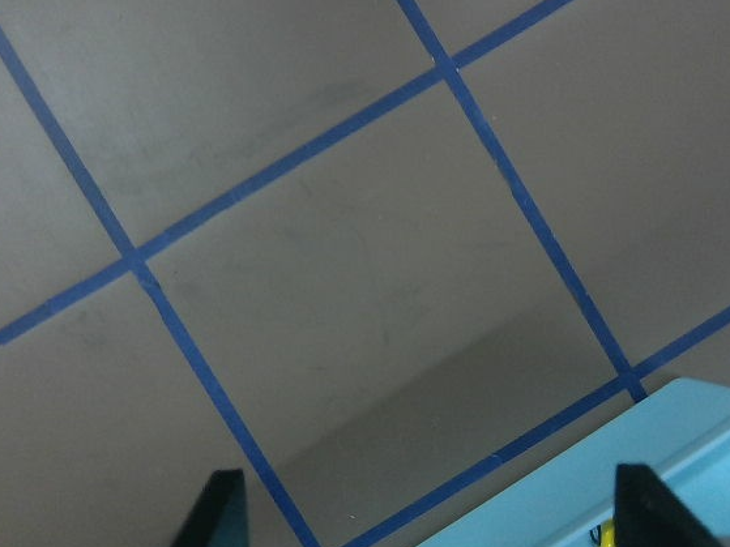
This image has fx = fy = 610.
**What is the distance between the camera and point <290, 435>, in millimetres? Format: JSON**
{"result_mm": 407}

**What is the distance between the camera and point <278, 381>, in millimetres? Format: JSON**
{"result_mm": 406}

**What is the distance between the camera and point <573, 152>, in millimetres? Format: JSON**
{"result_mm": 395}

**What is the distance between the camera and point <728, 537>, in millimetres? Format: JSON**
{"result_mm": 406}

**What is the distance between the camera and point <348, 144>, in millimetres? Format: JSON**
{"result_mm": 397}

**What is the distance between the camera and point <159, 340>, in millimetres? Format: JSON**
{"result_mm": 405}

